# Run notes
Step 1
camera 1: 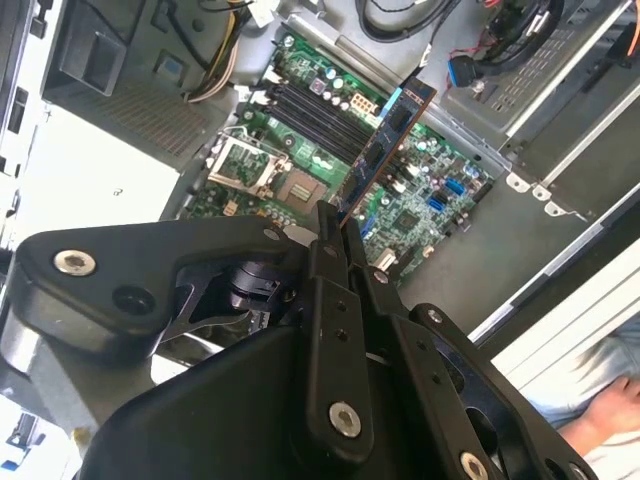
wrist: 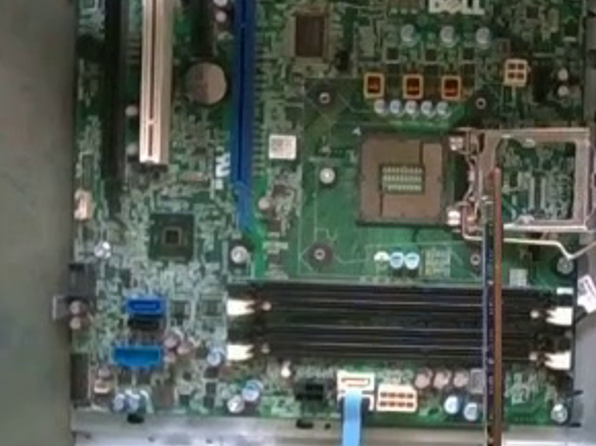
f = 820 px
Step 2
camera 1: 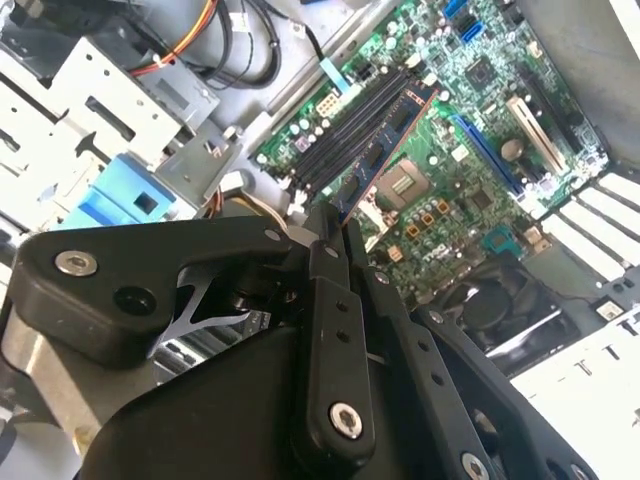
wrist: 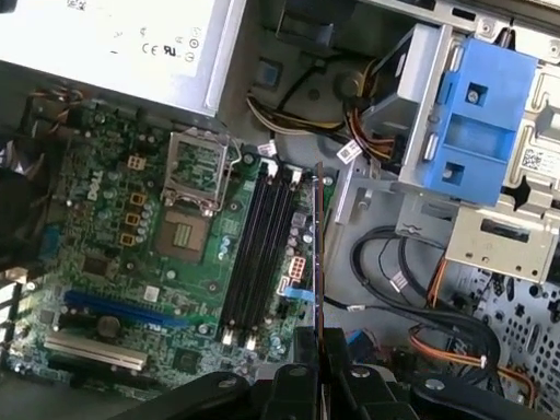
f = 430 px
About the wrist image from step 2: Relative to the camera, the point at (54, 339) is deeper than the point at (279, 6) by 11 centimeters.
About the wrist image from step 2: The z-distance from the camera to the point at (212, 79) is 23 centimeters.
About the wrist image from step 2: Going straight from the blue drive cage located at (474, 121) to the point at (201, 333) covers 28 centimeters.
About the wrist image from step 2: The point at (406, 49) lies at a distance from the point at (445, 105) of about 4 centimeters.
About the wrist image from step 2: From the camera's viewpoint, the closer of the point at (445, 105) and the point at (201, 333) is the point at (445, 105).
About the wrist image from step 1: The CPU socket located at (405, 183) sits 39 centimeters from the camera.
